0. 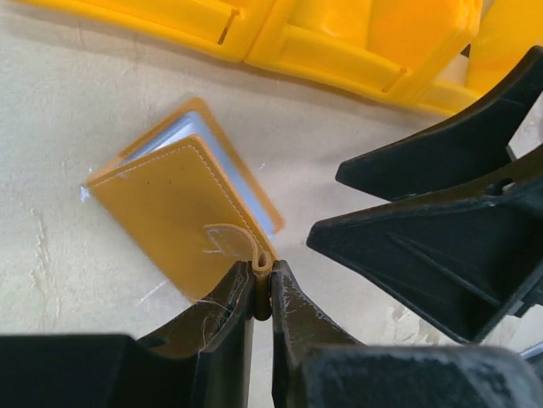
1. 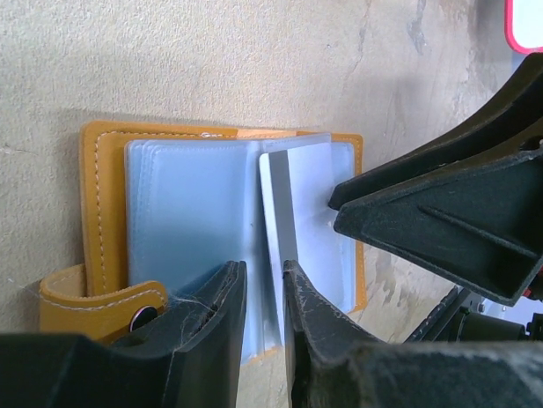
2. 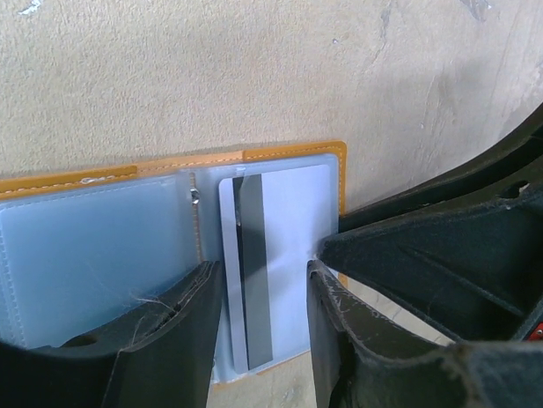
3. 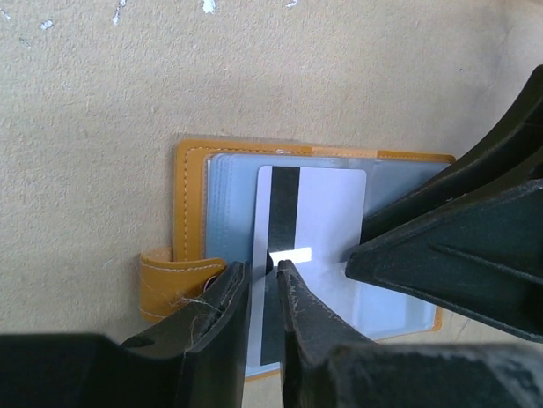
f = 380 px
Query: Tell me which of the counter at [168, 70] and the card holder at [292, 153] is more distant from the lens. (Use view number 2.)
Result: card holder
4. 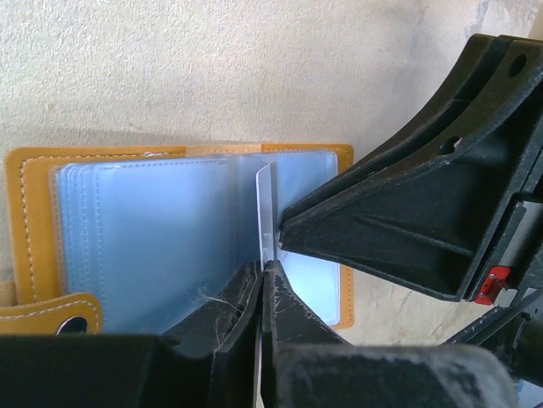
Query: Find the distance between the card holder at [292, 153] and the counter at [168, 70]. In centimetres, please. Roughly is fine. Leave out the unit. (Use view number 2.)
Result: 6
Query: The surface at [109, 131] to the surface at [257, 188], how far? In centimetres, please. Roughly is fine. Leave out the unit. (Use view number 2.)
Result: 6
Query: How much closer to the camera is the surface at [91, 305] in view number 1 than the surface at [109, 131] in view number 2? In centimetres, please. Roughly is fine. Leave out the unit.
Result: 4
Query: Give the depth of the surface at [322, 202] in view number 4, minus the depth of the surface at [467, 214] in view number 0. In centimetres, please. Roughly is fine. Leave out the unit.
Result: 3
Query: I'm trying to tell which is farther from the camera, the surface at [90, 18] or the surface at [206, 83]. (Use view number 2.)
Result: surface at [206, 83]
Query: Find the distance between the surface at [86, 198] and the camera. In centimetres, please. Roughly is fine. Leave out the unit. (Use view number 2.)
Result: 12
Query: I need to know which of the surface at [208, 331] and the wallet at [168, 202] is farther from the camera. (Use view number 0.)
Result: wallet at [168, 202]
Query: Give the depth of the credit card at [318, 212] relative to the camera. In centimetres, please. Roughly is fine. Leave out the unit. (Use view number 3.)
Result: 16
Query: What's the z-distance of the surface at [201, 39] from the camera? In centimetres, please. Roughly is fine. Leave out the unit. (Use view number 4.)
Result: 15
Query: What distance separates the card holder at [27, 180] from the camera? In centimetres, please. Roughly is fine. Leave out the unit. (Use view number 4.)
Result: 11
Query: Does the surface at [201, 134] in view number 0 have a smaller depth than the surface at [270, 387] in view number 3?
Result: Nope
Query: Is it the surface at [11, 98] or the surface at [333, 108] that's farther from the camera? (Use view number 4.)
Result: surface at [333, 108]
